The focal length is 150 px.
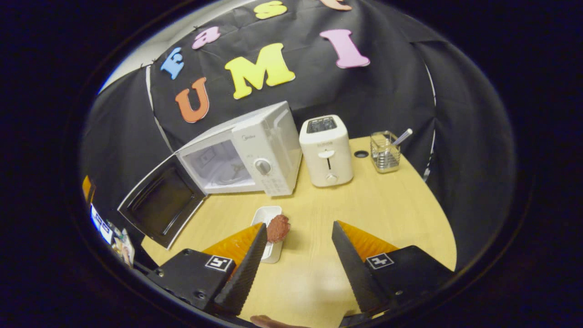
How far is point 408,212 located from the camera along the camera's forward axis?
0.794 feet

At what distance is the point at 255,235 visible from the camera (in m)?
0.11

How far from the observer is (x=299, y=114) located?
0.69 meters

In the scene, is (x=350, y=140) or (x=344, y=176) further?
(x=350, y=140)

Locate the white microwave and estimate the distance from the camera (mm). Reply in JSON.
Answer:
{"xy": [255, 152], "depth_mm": 343}

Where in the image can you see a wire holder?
(385,152)

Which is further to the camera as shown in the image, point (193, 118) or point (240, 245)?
point (193, 118)

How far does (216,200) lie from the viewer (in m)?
0.52

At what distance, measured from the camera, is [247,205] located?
0.44 meters

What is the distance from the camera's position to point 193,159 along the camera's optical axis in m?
0.51

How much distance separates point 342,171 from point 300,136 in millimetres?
157

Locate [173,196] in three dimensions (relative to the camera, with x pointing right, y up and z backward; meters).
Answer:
(-0.448, -0.122, -0.405)

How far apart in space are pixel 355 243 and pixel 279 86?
0.75 metres

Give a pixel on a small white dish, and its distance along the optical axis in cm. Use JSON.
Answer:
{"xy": [266, 214], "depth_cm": 35.2}

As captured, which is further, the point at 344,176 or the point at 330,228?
the point at 344,176

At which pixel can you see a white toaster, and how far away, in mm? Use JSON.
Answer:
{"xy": [325, 150], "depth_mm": 349}

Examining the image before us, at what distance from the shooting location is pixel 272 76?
0.59 metres

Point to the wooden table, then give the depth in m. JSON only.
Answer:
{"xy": [387, 205], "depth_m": 0.287}

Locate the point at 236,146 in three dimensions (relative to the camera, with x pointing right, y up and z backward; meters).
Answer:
(-0.150, 0.063, -0.368)

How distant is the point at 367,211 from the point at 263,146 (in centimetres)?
30.1

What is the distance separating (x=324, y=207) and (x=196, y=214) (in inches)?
19.43

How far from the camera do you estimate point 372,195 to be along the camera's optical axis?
332 millimetres
